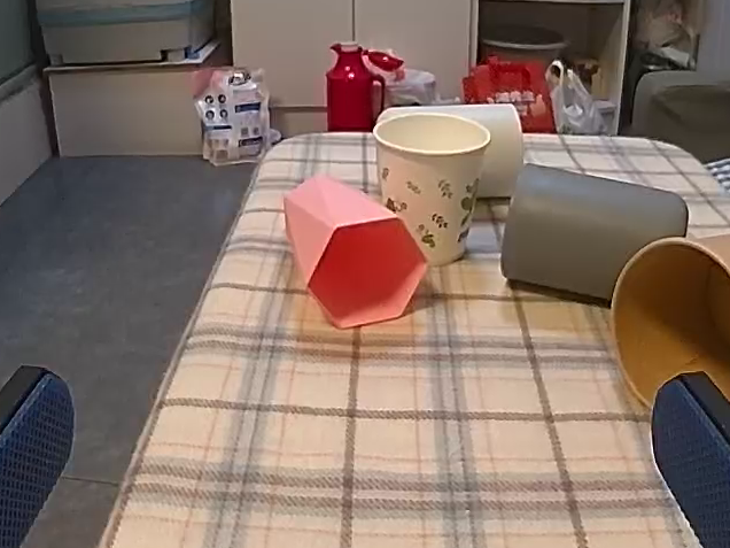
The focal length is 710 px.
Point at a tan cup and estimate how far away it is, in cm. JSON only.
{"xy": [728, 323], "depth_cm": 34.7}
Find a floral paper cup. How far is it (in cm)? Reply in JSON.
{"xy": [428, 157], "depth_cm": 40.9}
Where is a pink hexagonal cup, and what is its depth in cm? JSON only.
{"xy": [358, 256], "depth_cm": 37.0}
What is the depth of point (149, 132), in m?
2.004
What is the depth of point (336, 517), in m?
0.258
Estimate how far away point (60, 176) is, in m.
1.873
